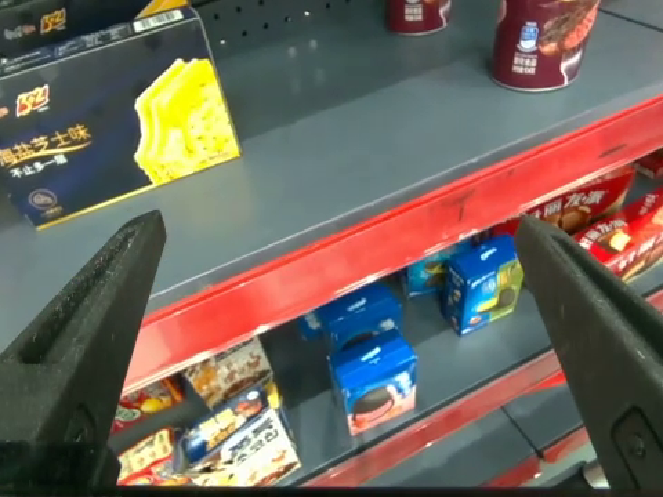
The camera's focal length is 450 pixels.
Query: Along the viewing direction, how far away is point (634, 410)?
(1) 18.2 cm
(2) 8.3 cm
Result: 2
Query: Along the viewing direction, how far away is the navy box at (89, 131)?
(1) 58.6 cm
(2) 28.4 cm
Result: 2
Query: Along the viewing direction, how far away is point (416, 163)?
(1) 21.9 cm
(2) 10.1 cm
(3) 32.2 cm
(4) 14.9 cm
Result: 3
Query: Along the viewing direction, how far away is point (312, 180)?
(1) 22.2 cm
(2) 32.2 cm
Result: 2
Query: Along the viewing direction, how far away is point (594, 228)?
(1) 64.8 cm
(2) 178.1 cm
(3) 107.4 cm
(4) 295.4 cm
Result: 1
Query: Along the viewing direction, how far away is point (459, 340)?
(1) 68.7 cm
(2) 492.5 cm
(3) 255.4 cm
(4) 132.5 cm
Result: 1
